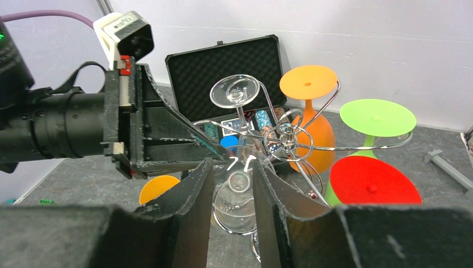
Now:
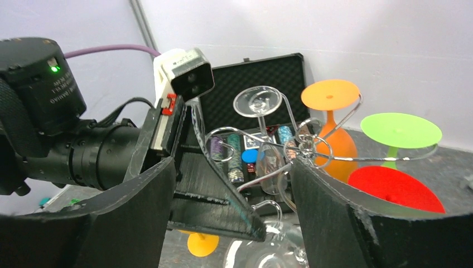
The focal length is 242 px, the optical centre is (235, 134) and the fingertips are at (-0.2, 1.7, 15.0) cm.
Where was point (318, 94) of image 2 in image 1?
[296, 81]
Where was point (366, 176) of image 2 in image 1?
[347, 168]
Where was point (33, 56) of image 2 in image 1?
out of view
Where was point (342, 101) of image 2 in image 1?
[321, 90]
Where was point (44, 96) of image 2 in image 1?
out of view
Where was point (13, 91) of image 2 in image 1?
out of view
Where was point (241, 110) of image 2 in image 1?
[218, 102]
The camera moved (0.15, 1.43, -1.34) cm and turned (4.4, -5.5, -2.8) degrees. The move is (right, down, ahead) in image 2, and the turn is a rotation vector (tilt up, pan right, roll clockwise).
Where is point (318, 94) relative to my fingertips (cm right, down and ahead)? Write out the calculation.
Match in image 1: (296, 81)
Lens distortion: small
Without the rotation = (296, 81) rotated by (-4.4, 5.5, 2.8) degrees = (323, 103)
Disparity in y = 103 - 94 = 9 px, too small to triangulate
Depth ≈ 33.9 cm
Right of the camera ≈ 11.8 cm
Down from the camera ≈ -5.7 cm
Offset = (right, down, depth) - fingertips = (11.8, -5.7, 33.9) - (-0.2, 1.7, 15.0) = (12.0, -7.4, 18.9) cm
If I closed now, would that point be between the fingertips? no
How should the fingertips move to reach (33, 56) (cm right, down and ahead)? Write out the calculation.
Match in image 1: out of view, so can't triangulate
Depth ≈ 15.1 cm
Right of the camera ≈ -12.7 cm
Down from the camera ≈ -5.0 cm
Offset = (right, down, depth) - fingertips = (-12.7, -5.0, 15.1) - (-0.2, 1.7, 15.0) = (-12.5, -6.7, 0.1) cm
If I closed now, would that point be between the fingertips? no
